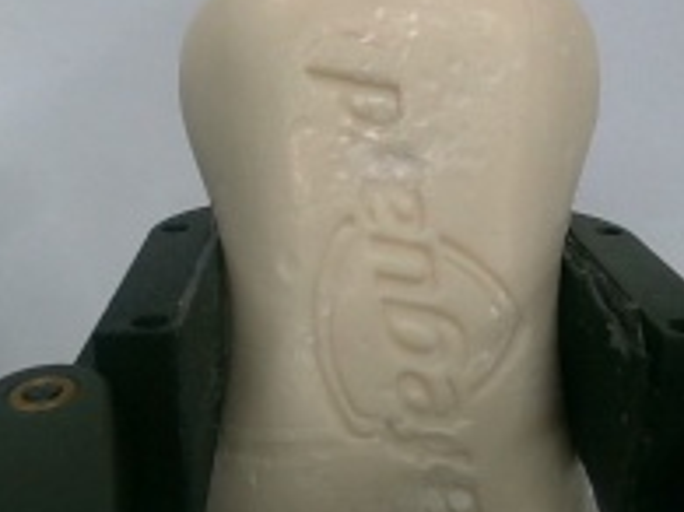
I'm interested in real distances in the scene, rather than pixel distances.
* **point-to-point distance the spot at pixel <138, 184>–the spot at pixel <317, 187>:** 14 centimeters
* **the spot at pixel <429, 124> depth from viewpoint:** 8 centimeters
* **the spot at pixel <128, 82> observed depth:** 21 centimeters
* **the spot at pixel <671, 29> depth value:** 22 centimeters
* **the spot at pixel <159, 85> camera distance:** 21 centimeters
* **range to the spot at pixel <138, 184>:** 20 centimeters
